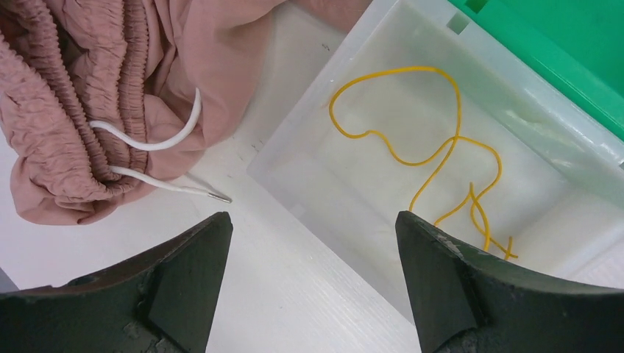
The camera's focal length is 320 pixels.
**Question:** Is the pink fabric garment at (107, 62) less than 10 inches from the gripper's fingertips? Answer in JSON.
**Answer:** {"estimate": true}

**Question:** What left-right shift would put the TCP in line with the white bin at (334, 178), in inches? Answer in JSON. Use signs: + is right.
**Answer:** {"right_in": 0.6}

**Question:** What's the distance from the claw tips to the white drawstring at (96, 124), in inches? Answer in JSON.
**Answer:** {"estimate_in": 6.8}

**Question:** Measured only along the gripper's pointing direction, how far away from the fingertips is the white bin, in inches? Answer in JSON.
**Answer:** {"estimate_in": 2.7}

